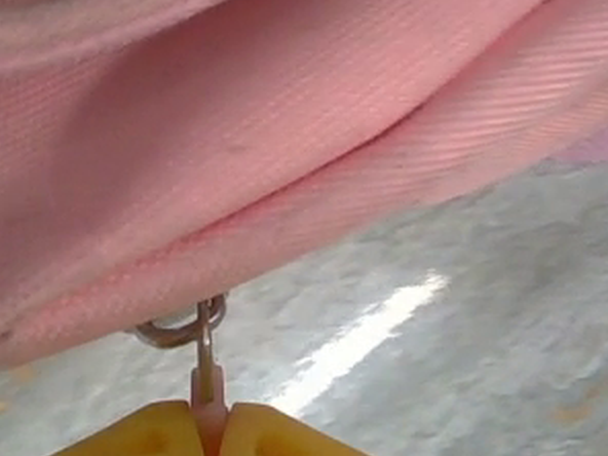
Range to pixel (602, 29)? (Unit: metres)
Roughly 0.095 m from the viewpoint.
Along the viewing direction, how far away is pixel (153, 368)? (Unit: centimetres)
16.0 cm or so.
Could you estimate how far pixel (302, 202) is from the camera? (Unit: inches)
Approximately 3.4 in.
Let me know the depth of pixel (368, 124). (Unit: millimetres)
I'd estimate 85 mm.
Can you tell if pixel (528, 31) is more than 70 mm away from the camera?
Yes.
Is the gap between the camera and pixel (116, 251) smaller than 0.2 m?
Yes.
